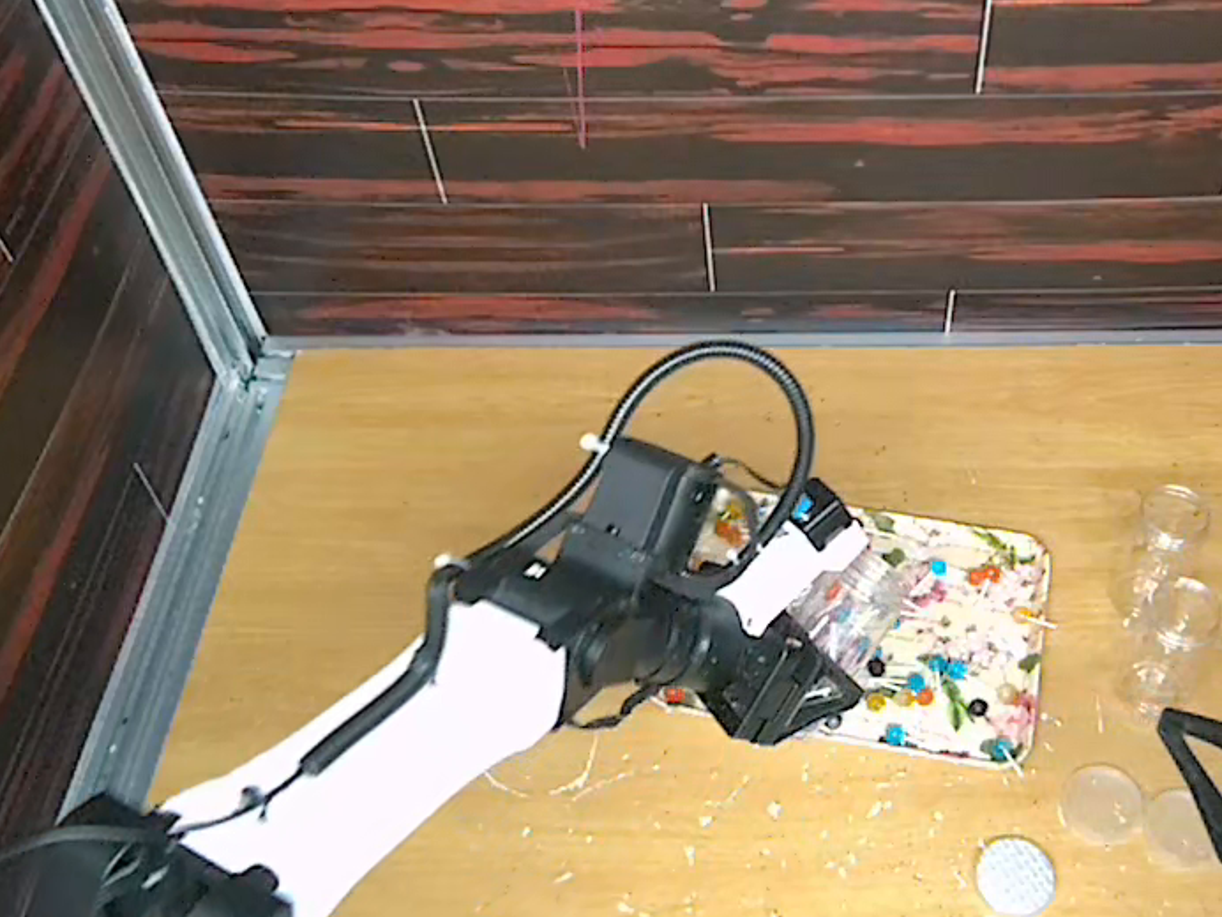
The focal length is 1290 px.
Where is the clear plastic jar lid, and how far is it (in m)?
(1099, 803), 0.934 m
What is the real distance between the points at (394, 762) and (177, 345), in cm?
81.7
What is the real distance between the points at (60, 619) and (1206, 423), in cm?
95.2
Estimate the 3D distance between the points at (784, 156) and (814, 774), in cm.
49.8
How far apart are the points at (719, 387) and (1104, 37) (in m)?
0.50
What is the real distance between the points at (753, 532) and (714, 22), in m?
0.45
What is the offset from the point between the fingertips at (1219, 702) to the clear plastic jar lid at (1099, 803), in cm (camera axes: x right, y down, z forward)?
0.0, 12.1, 26.7
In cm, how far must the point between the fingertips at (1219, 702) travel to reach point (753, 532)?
26.2
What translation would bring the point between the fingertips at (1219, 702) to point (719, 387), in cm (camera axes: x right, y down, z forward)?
-25.9, -16.3, 2.0
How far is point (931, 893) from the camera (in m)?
0.89
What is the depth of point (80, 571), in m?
1.00
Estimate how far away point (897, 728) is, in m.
0.96
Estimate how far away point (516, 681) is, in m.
0.57
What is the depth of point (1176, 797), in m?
0.93
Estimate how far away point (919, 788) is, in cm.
94.9
